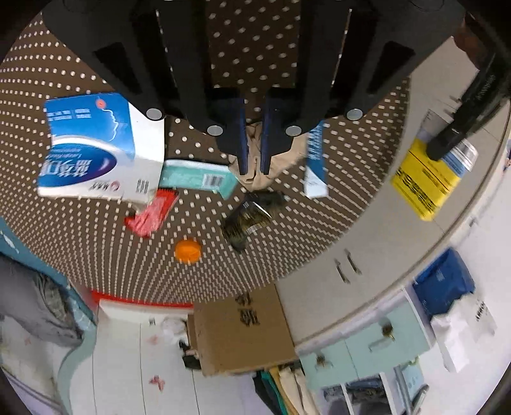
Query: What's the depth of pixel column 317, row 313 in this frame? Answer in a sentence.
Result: It's roughly 81.8 cm from the lens.
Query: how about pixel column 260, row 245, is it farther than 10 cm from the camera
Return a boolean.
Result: true
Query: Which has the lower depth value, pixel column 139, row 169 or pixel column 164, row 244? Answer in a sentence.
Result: Pixel column 139, row 169 is closest.
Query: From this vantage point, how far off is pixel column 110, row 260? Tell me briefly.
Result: Estimated at 21.0 cm.
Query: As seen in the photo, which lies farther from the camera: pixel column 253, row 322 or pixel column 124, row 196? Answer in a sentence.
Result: Pixel column 253, row 322 is more distant.
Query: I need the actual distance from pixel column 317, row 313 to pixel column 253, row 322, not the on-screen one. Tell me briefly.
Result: ~32.3 cm
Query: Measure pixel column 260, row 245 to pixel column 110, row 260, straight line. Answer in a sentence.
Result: I'd say 20.8 cm.
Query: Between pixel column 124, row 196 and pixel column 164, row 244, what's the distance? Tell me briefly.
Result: Roughly 11.0 cm.
